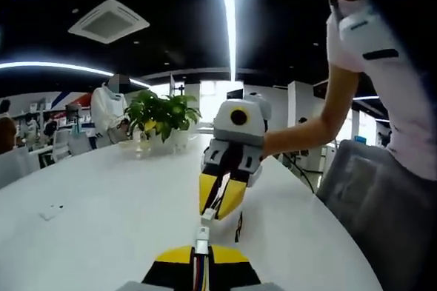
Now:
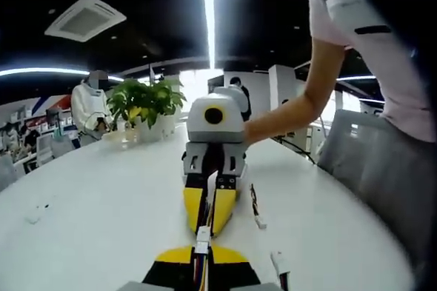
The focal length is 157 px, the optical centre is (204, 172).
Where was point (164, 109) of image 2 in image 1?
[179, 123]
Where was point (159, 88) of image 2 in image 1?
[175, 103]
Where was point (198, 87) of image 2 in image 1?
[217, 100]
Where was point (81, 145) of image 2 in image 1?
[97, 147]
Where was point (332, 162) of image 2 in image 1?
[331, 193]
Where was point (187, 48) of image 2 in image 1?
[208, 58]
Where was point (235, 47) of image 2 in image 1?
[255, 60]
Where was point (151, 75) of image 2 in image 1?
[171, 83]
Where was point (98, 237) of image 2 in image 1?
[105, 241]
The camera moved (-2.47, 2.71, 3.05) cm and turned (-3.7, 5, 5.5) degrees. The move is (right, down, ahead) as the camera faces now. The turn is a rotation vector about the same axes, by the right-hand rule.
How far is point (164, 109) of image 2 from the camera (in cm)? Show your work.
Match in image 1: (179, 123)
Lens distortion: too large to triangulate
Depth by eye ≈ 65.9 cm
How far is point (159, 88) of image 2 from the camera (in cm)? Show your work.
Match in image 1: (175, 103)
Lens distortion: too large to triangulate
Depth by eye ≈ 59.5 cm
